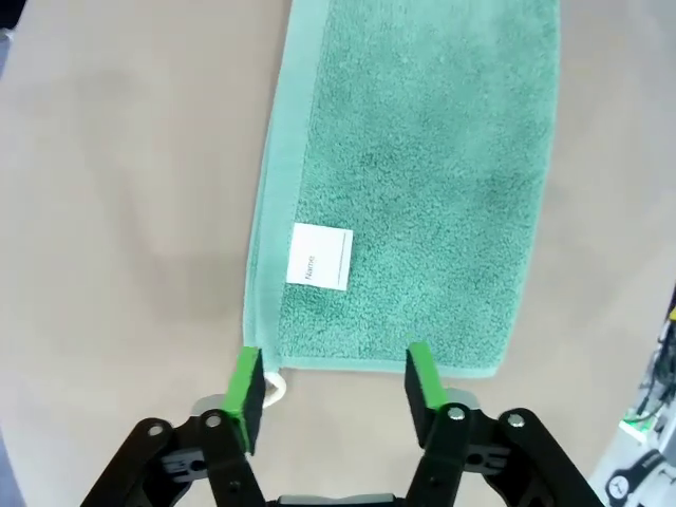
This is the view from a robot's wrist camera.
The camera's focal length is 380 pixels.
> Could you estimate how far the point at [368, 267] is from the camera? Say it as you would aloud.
Eight inches
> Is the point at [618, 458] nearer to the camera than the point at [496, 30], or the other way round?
The point at [496, 30]
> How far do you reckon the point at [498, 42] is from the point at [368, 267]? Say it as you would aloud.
Six inches
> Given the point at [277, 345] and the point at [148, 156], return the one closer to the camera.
The point at [148, 156]
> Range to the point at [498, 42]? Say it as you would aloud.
Eight inches
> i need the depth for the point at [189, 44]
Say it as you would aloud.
Seven inches
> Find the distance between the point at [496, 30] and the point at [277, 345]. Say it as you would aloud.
Nine inches
